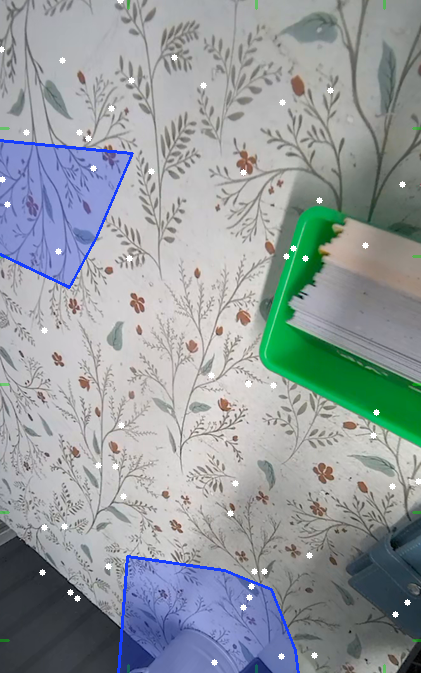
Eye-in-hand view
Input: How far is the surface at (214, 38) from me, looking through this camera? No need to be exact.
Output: 28 cm
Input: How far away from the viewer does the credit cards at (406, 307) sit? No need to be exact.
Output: 20 cm
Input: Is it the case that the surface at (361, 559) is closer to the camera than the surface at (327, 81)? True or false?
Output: False
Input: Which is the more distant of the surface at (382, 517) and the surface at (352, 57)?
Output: The surface at (382, 517)
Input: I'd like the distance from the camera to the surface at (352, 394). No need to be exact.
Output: 24 cm
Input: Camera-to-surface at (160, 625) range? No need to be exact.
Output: 51 cm
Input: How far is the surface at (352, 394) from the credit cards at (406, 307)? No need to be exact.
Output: 6 cm
